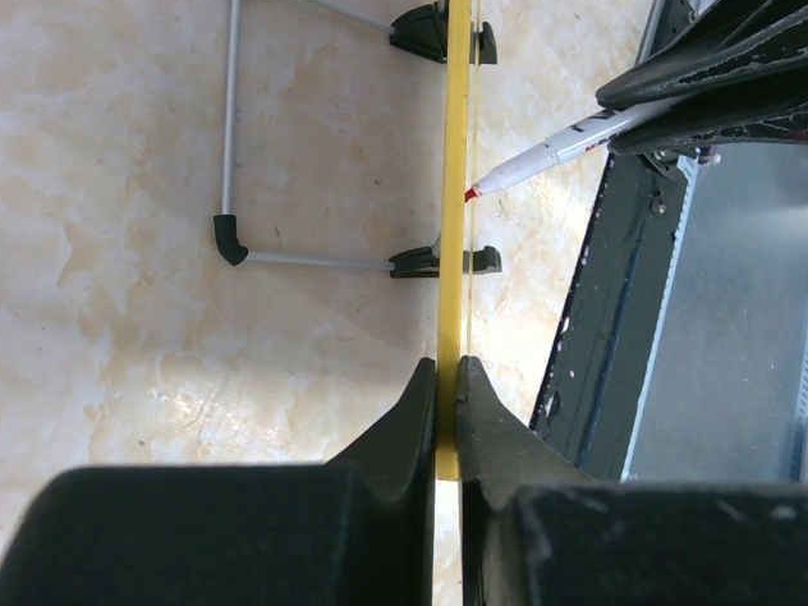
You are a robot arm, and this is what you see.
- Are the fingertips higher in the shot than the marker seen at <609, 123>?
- no
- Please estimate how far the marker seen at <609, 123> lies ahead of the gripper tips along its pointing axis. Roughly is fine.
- around 76mm
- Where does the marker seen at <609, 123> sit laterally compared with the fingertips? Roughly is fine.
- right by 51mm
